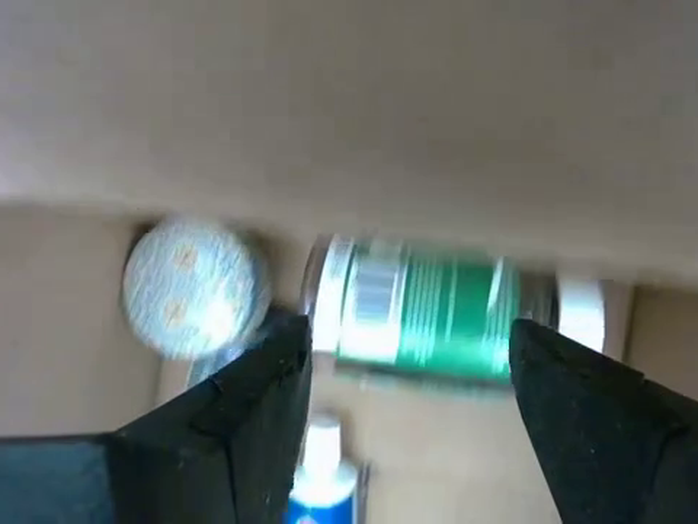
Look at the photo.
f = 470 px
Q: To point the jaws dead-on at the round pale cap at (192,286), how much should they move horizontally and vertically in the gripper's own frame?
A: Left by 8.9 cm / down by 2.5 cm.
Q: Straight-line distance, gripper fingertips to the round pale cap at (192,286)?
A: 12.8 cm.
